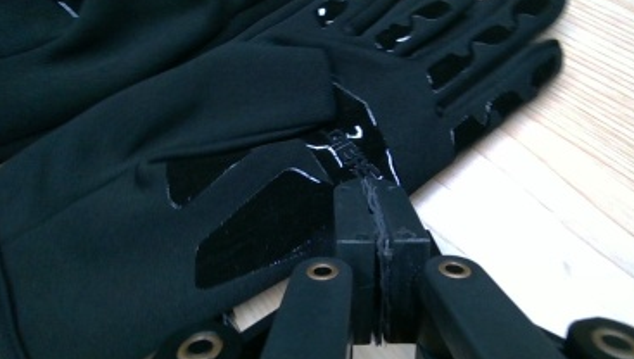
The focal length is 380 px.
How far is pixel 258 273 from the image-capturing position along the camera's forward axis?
0.347 feet

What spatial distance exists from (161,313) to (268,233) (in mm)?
35

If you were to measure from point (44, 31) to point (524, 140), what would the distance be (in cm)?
21.1

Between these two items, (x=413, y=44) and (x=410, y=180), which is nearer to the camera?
(x=410, y=180)

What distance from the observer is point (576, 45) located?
0.472 feet

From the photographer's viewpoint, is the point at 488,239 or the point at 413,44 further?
the point at 413,44

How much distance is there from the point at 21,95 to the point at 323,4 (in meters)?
0.13

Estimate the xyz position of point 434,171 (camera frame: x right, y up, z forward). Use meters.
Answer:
(0.037, 0.002, 0.116)

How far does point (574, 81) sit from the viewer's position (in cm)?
13.6

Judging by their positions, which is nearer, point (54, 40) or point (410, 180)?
point (410, 180)

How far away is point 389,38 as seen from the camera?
0.15 meters

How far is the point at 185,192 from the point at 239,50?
0.06 m

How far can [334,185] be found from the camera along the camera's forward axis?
116mm

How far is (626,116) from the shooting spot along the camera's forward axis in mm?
126

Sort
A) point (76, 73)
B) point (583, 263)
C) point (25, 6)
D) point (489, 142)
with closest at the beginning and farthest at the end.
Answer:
point (583, 263) → point (489, 142) → point (76, 73) → point (25, 6)

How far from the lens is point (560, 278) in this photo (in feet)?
0.34

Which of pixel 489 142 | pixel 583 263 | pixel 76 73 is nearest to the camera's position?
pixel 583 263

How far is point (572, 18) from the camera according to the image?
151 millimetres

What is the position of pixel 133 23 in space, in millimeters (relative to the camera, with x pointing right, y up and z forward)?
(-82, 70, 172)

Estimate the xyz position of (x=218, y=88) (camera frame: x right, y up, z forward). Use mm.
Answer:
(-36, 34, 142)

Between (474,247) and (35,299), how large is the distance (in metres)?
0.13

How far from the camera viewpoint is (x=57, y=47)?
169 mm

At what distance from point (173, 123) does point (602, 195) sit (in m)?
0.15
